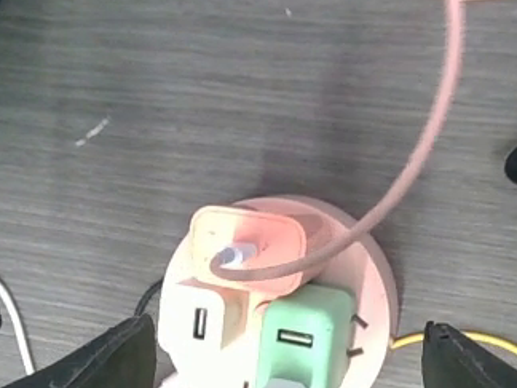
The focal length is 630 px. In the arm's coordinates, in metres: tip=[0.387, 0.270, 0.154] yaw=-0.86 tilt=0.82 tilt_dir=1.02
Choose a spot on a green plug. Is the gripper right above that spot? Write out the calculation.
Green plug: pixel (305, 326)
Where the gripper would land: (368, 282)
Gap right in the picture ≈ -0.012 m
Gap up in the picture ≈ -0.009 m
Picture right, in the arm's axes = (cos(yaw), sin(yaw)) = (cos(-0.86), sin(-0.86)) = (0.652, -0.758)
Picture up, in the arm's axes = (-sin(yaw), cos(yaw)) = (0.758, 0.652)
Move = gap right × picture right + gap up × picture up = -0.012 × (0.652, -0.758) + (-0.009) × (0.758, 0.652) = (-0.015, 0.003) m
Target = tip + move = (0.387, 0.270) + (-0.015, 0.003) = (0.372, 0.273) m
Length of the move = √((-0.015)² + 0.003²) = 0.015 m
Lined up (within 0.02 m)? 0.015 < 0.02, so yes
